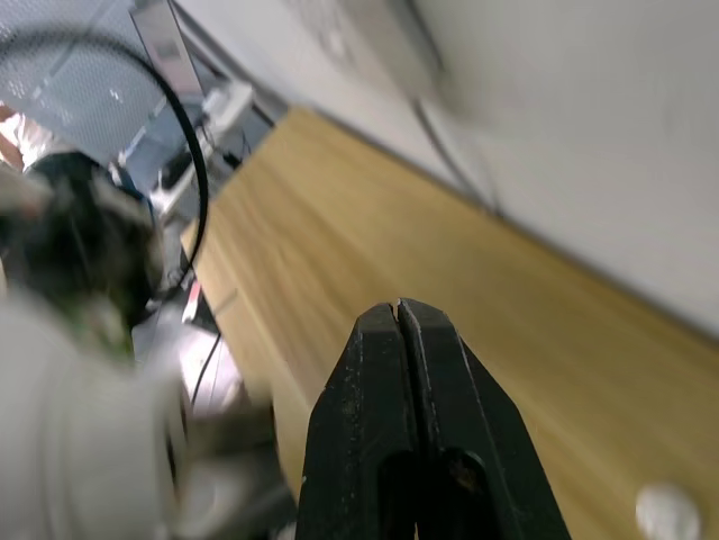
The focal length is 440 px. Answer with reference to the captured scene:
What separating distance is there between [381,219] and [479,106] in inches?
9.37

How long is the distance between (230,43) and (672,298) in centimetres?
84.0

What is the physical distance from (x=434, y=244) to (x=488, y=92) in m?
0.204

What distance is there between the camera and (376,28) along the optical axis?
206 mm

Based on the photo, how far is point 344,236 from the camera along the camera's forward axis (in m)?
0.496

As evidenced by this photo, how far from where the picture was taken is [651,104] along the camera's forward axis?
0.146 m

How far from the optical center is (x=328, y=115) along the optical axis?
2.166 feet

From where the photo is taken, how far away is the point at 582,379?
29.2 cm

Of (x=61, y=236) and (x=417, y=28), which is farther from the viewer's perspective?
(x=417, y=28)

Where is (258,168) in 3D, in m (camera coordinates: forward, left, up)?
(0.699, 0.164, 0.164)

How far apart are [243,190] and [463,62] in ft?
1.733

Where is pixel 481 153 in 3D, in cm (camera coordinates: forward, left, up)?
(30.1, -8.3, 8.1)

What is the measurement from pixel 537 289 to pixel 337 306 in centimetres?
19.7

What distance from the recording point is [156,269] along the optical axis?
0.578 feet

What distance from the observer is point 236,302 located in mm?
552

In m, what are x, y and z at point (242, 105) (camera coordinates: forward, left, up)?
(0.898, 0.246, 0.342)

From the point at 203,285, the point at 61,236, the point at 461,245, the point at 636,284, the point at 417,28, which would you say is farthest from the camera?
the point at 203,285

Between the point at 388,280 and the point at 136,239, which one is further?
the point at 388,280

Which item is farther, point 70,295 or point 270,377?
point 270,377

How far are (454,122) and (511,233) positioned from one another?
0.426 feet

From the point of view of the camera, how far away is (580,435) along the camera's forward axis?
277 mm

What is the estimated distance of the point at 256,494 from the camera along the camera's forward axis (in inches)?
18.73

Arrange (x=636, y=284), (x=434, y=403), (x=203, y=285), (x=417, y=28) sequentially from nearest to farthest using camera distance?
(x=434, y=403) → (x=417, y=28) → (x=636, y=284) → (x=203, y=285)
